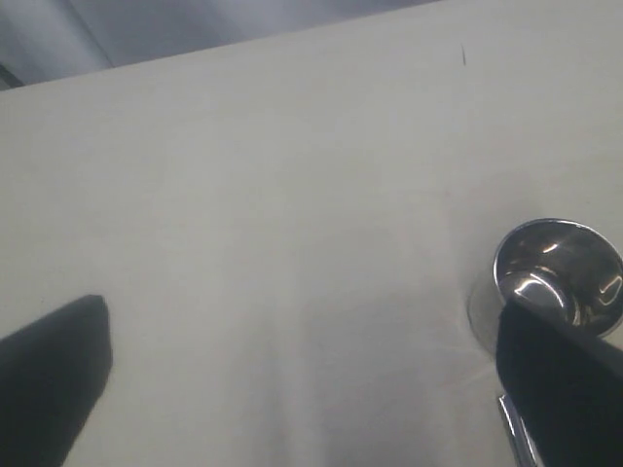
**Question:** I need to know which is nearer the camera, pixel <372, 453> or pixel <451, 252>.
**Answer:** Pixel <372, 453>.

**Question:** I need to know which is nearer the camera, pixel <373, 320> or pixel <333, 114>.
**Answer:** Pixel <373, 320>.

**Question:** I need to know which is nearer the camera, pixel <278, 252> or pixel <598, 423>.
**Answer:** Pixel <598, 423>.

